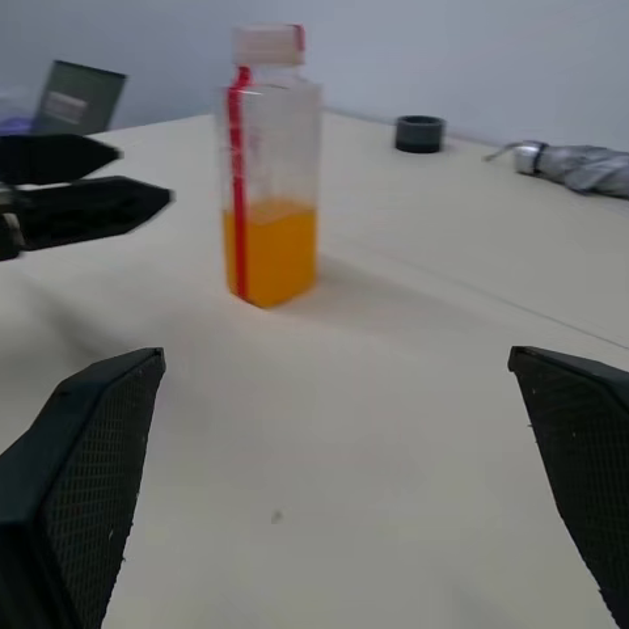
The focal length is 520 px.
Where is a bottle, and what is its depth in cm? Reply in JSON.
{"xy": [269, 172], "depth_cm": 31.4}
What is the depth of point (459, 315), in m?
0.34
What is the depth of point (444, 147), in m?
0.70
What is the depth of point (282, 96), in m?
0.30
